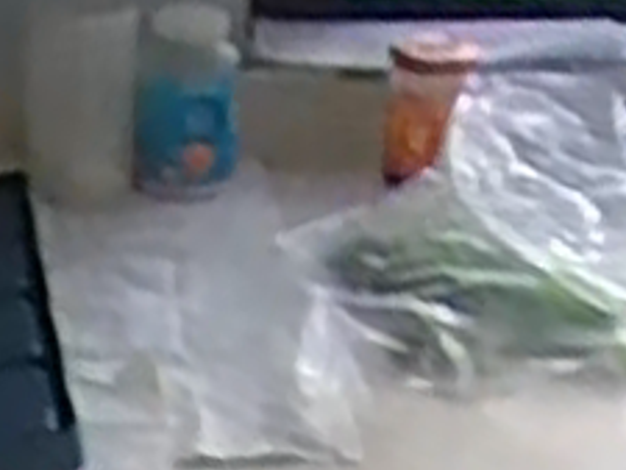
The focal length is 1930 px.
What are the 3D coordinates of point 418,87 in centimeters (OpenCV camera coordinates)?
(7.1, -10.0, 134.7)

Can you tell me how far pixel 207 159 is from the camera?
4.604 feet

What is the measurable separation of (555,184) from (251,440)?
236 mm

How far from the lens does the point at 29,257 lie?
4.127ft

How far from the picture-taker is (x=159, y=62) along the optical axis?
4.587ft

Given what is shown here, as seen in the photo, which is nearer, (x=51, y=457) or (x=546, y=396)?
(x=51, y=457)

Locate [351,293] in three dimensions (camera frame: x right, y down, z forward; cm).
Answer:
(2.4, 3.6, 120.7)

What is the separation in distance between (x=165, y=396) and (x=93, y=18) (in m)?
0.293

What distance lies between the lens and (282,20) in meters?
1.409

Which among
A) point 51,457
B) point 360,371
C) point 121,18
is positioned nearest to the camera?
point 51,457

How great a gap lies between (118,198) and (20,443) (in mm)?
373

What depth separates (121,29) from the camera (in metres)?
1.339

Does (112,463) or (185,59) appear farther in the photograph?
(185,59)

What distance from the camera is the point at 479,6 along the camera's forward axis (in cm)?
152.1

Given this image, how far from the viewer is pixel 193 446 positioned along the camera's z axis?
112.0 centimetres

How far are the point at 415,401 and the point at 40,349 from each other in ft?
0.736

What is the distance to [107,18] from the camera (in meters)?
1.322

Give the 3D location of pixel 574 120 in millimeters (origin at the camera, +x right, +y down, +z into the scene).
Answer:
(161, -71, 1242)

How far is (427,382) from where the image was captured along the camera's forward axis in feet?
3.775

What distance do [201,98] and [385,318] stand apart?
287 millimetres

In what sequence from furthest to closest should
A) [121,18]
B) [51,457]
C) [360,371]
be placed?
[121,18] > [360,371] > [51,457]

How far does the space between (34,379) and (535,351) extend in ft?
0.975
